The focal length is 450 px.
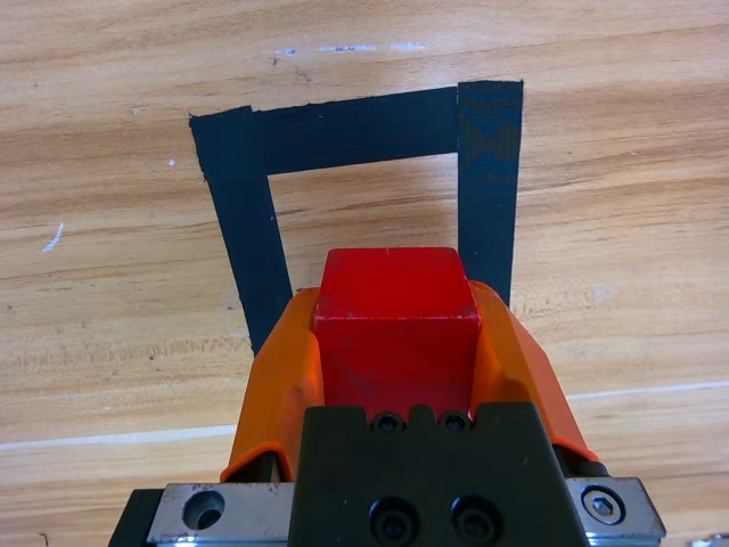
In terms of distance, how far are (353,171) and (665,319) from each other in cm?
13.7

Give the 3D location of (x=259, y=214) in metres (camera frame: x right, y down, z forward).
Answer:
(-0.036, -0.021, 0.153)

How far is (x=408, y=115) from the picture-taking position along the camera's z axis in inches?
5.45

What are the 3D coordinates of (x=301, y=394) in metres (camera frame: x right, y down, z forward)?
(-0.013, 0.026, 0.097)

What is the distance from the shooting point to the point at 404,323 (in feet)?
0.357

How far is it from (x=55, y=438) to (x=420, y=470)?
20.6 centimetres

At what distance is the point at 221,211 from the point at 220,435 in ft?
0.357

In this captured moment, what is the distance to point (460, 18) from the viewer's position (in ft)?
0.414

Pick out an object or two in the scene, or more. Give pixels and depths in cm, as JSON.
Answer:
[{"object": "red cube", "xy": [395, 321], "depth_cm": 10.9}]

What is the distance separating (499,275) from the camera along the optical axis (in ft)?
0.544

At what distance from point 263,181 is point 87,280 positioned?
0.079 meters

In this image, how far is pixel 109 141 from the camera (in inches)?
5.55

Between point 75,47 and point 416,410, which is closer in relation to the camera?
point 416,410

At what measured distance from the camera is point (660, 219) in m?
0.156

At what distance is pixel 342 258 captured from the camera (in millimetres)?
134

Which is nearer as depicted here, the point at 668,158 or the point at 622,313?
the point at 668,158

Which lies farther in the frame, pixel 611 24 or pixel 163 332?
pixel 163 332

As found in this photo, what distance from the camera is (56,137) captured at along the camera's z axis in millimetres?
140
